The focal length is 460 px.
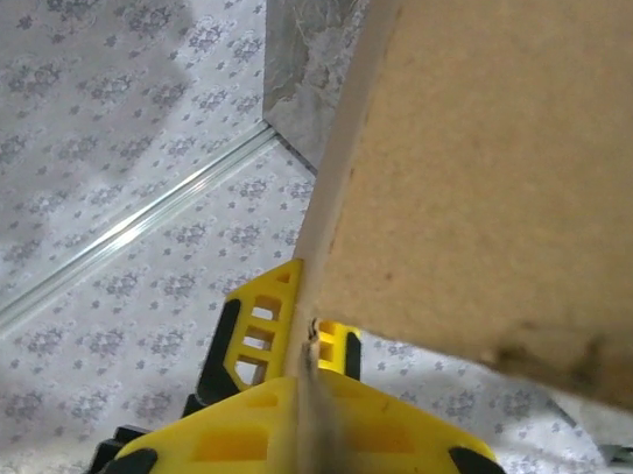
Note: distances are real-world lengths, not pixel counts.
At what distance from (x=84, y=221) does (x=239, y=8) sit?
363mm

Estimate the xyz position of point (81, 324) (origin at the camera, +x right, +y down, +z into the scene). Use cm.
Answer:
(-34.5, 12.8, 65.1)

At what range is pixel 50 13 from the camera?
0.382 m

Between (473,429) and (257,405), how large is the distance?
0.674m

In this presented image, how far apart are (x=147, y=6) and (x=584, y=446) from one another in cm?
80.6

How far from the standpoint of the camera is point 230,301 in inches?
6.43

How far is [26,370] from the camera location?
617mm

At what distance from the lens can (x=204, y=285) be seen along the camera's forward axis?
0.697 meters

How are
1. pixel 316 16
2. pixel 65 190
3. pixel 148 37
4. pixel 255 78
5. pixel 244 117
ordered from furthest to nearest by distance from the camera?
pixel 244 117 > pixel 255 78 > pixel 65 190 > pixel 316 16 > pixel 148 37

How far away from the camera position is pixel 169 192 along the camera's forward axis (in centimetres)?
72.6

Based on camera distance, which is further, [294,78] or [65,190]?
[294,78]

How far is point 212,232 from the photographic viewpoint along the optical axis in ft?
2.402

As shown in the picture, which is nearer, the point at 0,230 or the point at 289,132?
the point at 0,230

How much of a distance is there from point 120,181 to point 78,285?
0.588 feet

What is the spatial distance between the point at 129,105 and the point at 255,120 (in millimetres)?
271

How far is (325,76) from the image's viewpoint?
0.578 m

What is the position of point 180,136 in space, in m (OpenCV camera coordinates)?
(-0.199, -0.146, 0.651)

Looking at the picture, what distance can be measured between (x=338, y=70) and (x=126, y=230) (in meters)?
0.405

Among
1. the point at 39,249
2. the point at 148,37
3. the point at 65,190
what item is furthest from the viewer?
the point at 39,249

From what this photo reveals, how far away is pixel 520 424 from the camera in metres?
0.673

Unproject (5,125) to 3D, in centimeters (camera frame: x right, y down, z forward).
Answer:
(-30.7, -11.1, 43.0)

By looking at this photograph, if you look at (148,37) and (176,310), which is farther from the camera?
(176,310)

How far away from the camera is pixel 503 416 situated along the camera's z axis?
67.5cm
